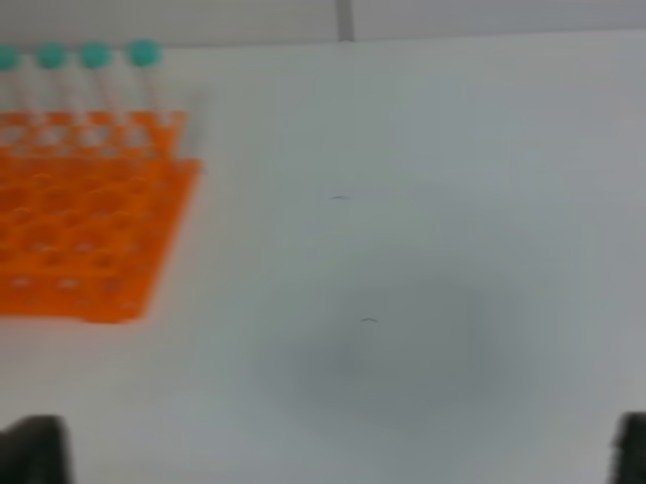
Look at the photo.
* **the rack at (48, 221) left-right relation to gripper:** Left.
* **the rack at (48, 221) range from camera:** 48.5 cm.
